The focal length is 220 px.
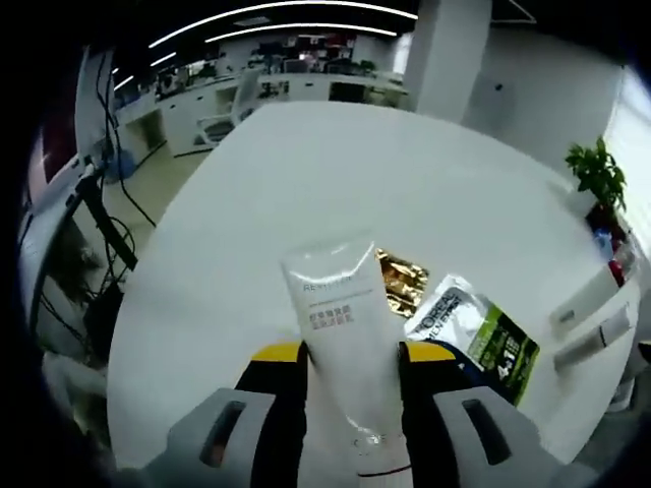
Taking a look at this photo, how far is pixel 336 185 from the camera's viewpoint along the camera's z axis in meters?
0.31

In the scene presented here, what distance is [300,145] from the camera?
1.287 feet

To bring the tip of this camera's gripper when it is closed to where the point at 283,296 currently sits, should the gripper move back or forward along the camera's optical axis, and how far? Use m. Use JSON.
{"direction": "forward", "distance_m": 0.062}

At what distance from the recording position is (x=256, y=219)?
24.6 cm

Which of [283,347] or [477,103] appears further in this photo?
[477,103]

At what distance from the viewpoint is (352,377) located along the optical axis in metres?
0.10

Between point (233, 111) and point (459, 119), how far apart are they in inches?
102.14

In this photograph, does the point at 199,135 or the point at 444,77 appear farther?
the point at 444,77

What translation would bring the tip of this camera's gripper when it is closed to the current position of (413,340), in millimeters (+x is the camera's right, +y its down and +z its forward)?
(61, 27, 46)

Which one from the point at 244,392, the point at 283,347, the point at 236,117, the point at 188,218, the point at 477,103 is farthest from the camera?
the point at 477,103

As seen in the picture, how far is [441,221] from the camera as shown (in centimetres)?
28.2

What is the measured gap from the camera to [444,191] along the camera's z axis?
339mm

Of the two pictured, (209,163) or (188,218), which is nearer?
(188,218)

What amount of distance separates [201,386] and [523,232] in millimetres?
509

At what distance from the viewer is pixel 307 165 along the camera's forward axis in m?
0.34

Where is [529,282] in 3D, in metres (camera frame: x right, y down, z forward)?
(0.266, 0.046, 0.227)

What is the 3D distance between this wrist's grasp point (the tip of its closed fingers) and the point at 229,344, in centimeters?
10.3

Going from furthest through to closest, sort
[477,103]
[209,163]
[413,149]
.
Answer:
[477,103] → [413,149] → [209,163]

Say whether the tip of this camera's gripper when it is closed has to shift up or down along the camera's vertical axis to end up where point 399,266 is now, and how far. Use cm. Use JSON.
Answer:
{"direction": "up", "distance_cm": 3.4}

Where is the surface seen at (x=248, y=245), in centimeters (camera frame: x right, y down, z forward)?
(-10.7, -0.6, 21.9)

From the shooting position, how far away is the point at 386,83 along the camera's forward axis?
1940mm

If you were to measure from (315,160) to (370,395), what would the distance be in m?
0.36

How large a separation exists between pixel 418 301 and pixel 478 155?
0.61 metres

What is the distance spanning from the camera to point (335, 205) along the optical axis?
0.28m

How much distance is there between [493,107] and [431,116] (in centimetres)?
103.8

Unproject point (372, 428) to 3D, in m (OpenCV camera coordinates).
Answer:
(0.018, 0.124, 0.111)

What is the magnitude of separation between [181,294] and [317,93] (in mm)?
2092
